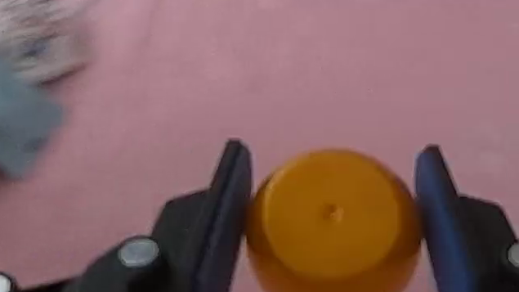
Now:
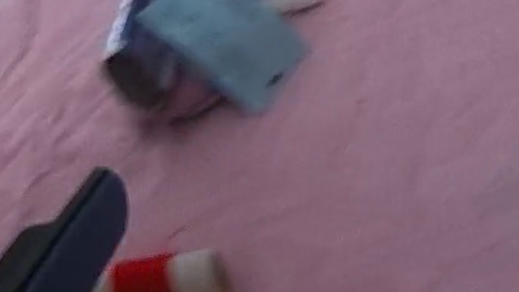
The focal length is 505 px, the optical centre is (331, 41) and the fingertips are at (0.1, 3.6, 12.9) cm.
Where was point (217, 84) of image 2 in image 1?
out of view
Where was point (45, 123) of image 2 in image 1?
out of view
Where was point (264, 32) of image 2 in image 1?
[21, 105]
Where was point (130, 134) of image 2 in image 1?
out of view
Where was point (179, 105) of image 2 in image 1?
out of view
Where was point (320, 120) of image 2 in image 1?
[61, 179]
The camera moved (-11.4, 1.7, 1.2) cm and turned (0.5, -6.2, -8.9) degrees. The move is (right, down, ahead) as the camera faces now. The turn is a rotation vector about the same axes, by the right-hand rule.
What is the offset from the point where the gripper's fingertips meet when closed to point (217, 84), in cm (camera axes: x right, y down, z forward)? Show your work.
Same point in image 1: out of view, so can't triangulate
Depth ≈ 22.3 cm
Right of the camera = (x - centre x) · depth / focal length = (217 - 331) · 22.3 / 505 = -5.0 cm
Down from the camera = (y - centre y) · depth / focal length = (84 - 41) · 22.3 / 505 = 1.9 cm
From the fingertips = (right, down, depth) - fingertips = (-5.0, 1.9, 22.3) - (0.1, 3.6, 12.9) = (-5.1, -1.7, 9.4) cm
Is that point where the fingertips would close? no
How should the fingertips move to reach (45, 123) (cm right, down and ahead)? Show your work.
Same point in image 1: out of view, so can't triangulate
Depth ≈ 23.3 cm
Right of the camera ≈ -15.1 cm
Down from the camera ≈ 4.3 cm
From the fingertips = (right, down, depth) - fingertips = (-15.1, 4.3, 23.3) - (0.1, 3.6, 12.9) = (-15.2, 0.7, 10.4) cm
Is that point where the fingertips would close? no
